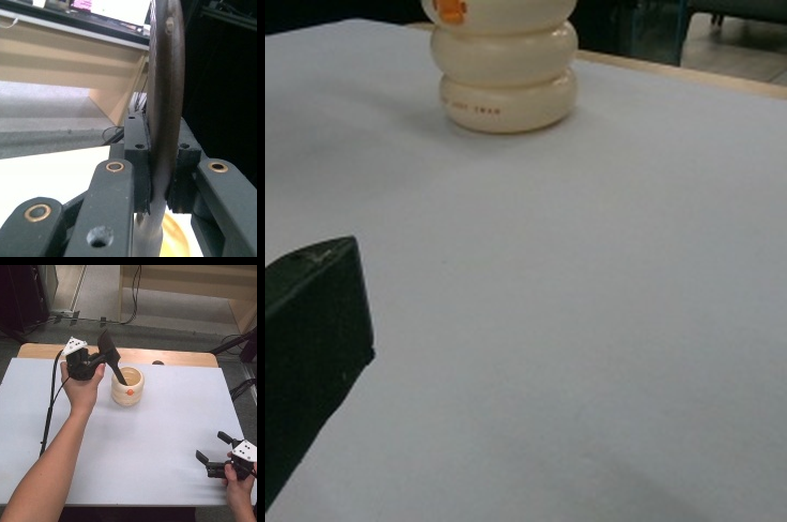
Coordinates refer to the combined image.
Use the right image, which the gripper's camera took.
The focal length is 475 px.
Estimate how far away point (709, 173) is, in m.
0.287
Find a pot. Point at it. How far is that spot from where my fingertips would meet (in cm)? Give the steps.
Where the fingertips would meet: pixel (606, 288), depth ≈ 11.2 cm
Pot: pixel (507, 66), depth ≈ 30.2 cm
Forward = object depth − fingertip depth = 30.2 − 11.2 = 19.0 cm
Right of the fingertips ≈ -4.8 cm
Down from the fingertips ≈ -13.1 cm
Distance = √(forward² + right² + down²) = √(19.0² + (-4.8)² + (-13.1)²) = 23.6 cm
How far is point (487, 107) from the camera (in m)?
0.316
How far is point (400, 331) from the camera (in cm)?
18.8
